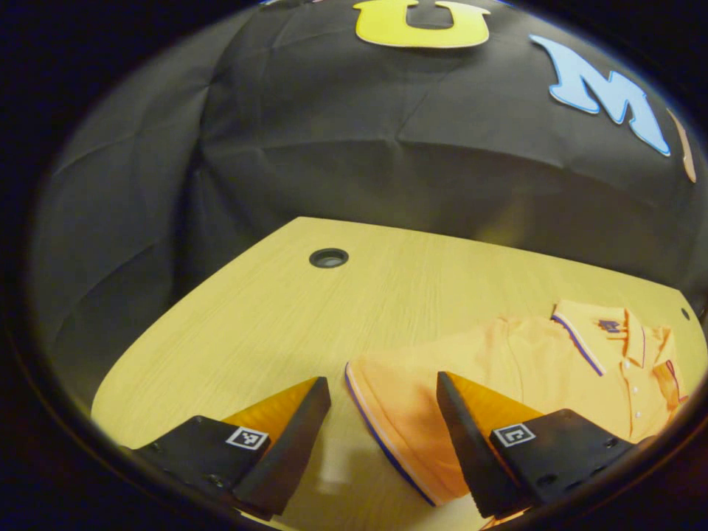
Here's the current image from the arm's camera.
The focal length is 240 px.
Would you say pixel (x=344, y=328) or pixel (x=410, y=172) is farther from the camera? Format: JSON
Answer: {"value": "pixel (x=410, y=172)"}
